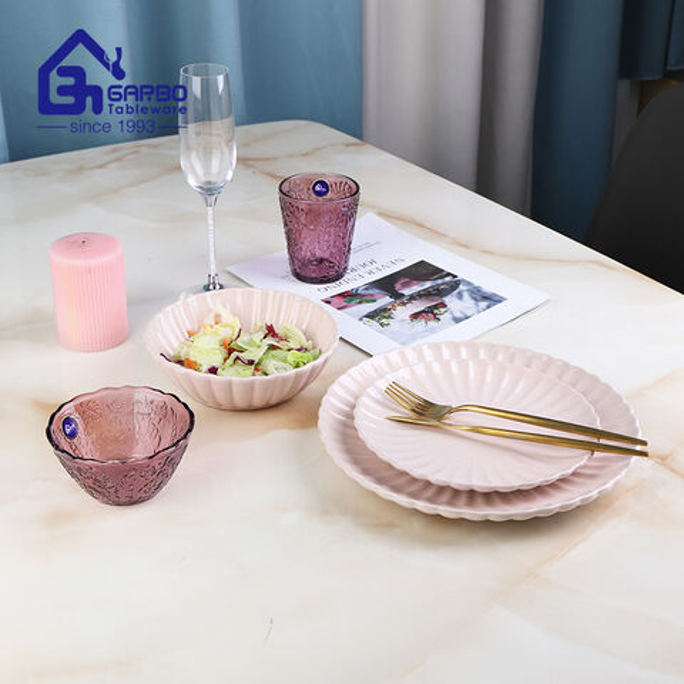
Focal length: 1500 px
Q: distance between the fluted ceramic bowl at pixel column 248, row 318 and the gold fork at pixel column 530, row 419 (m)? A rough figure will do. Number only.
0.3
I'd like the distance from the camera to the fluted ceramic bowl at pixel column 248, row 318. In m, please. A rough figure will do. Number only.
1.4
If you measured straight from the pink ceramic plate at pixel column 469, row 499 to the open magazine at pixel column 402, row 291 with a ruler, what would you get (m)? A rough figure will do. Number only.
0.4
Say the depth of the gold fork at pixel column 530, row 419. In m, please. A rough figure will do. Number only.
1.3
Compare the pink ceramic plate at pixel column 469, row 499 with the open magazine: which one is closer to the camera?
pink ceramic plate
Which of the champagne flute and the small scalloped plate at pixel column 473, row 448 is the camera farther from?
champagne flute
